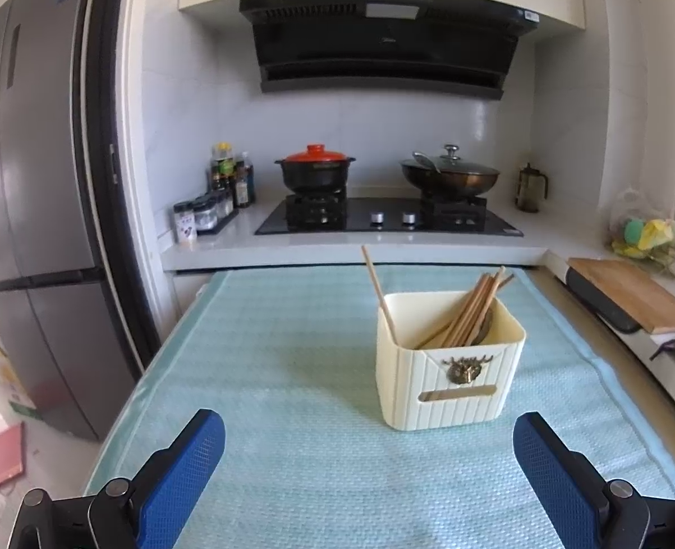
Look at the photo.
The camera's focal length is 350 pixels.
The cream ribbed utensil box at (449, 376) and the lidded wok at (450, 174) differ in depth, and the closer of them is the cream ribbed utensil box.
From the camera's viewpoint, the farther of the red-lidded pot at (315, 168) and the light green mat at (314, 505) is the red-lidded pot.
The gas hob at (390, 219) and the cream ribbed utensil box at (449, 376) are 0.717 m apart.
